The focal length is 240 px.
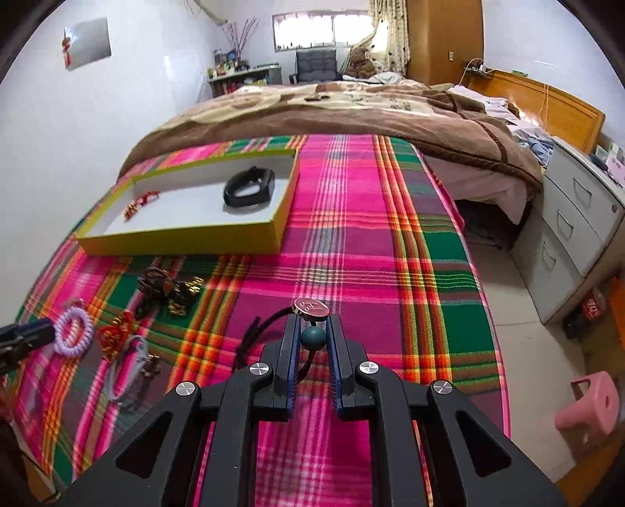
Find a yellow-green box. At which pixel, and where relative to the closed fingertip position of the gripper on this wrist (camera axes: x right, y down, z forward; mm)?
[188,238], offset (-104, -56, 54)

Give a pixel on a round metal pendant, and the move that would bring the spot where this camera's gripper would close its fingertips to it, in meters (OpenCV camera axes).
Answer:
(311, 308), offset (0.000, -0.012, -0.003)

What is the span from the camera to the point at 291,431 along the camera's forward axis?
0.342ft

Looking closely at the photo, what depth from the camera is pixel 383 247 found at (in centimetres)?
19.0

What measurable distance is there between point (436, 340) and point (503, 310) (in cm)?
82.2

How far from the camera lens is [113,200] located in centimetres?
26.3

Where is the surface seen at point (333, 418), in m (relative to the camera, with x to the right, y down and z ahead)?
(0.012, 0.083, 0.108)

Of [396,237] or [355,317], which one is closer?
[355,317]

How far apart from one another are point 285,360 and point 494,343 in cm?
14.1

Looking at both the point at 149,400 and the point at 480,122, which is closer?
the point at 149,400

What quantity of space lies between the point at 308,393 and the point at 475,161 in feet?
2.58

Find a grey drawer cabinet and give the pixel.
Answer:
[574, 226]

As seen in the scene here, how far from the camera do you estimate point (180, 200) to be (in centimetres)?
27.1

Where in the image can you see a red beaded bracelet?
(141, 203)

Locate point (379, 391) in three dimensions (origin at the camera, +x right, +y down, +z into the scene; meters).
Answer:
(0.021, 0.039, 0.063)

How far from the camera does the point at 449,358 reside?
4.79 inches

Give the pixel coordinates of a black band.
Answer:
[250, 187]

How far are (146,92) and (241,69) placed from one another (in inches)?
49.56

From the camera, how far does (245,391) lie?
0.210ft

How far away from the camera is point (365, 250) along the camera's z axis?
7.41 inches

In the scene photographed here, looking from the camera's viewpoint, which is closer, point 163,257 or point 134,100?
point 163,257

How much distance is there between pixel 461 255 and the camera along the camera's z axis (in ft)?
0.58

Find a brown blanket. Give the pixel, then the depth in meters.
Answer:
(352, 113), 0.729 meters
